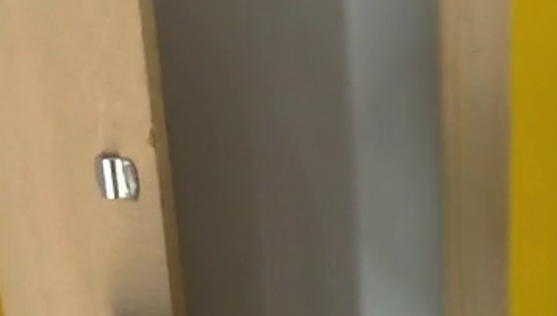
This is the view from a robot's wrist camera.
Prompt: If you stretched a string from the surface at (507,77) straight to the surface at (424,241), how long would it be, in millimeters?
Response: Around 44mm.

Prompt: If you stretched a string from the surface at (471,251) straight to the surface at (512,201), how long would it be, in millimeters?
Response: Around 17mm.

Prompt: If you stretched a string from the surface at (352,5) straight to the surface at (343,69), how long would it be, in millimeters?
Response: Around 15mm.

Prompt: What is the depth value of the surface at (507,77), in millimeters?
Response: I'd estimate 144mm.

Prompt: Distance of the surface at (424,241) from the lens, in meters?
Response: Roughly 0.168m.

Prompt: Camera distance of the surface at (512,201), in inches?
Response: I'd estimate 5.8in.

